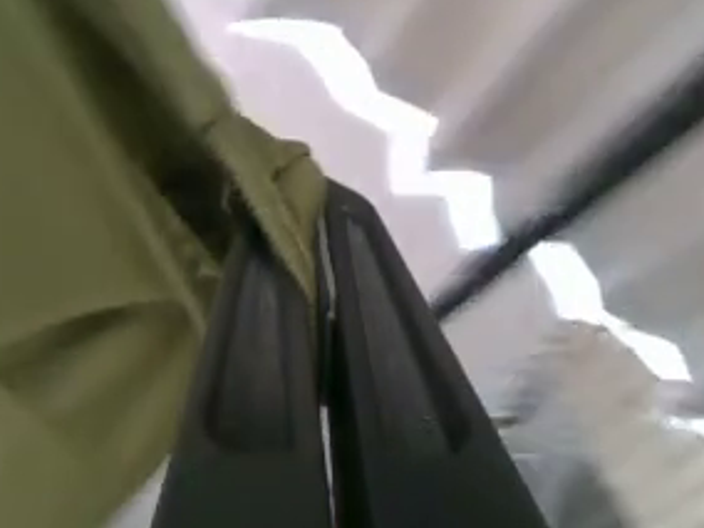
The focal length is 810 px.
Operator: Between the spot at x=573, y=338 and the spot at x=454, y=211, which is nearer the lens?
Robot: The spot at x=573, y=338
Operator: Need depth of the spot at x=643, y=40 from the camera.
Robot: ~1.22 m
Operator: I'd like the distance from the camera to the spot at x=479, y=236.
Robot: ~1.49 m
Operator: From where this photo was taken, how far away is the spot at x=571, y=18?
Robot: ~1.24 m
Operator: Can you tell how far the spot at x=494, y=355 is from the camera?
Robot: ~1.38 m
